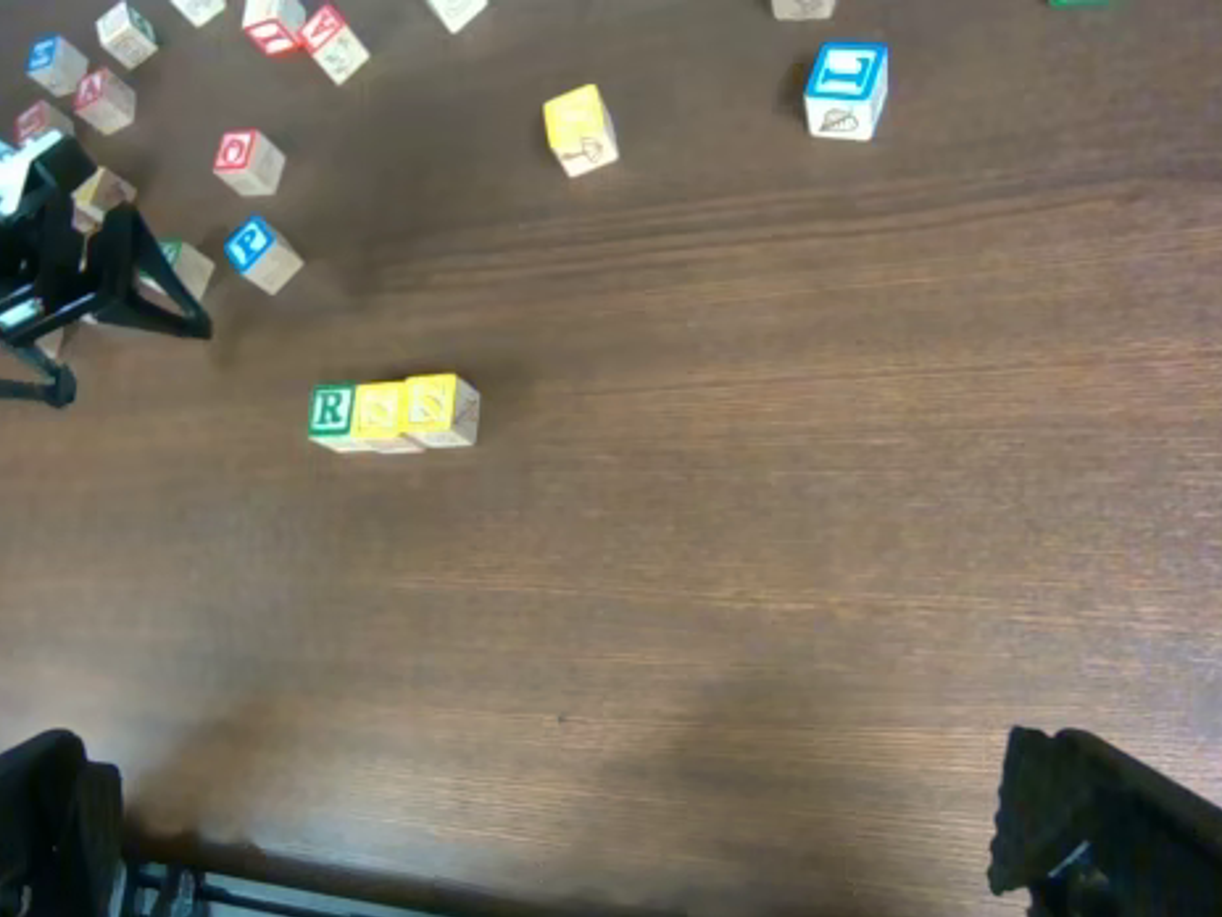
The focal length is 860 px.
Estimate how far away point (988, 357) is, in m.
0.375
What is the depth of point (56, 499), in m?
0.592
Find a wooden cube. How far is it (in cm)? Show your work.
Position in the image: (246, 159)
Opposite edges: (220, 152), (280, 172)
Size in pixels = sqrt((280 - 220)^2 + (172 - 152)^2) = 63 px
True size ≈ 4.0 cm
Depth = focal length * true size / size in pixels = 860 * 4.0 / 63 = 54.6 cm
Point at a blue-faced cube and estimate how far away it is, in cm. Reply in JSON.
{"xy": [53, 56], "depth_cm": 69.2}
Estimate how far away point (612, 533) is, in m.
0.424
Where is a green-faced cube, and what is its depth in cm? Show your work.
Position in the image: (335, 396)
Opposite edges: (339, 386), (339, 451)
Size in pixels = 451 - 386 = 65 px
True size ≈ 3.7 cm
Depth = focal length * true size / size in pixels = 860 * 3.7 / 65 = 49.0 cm
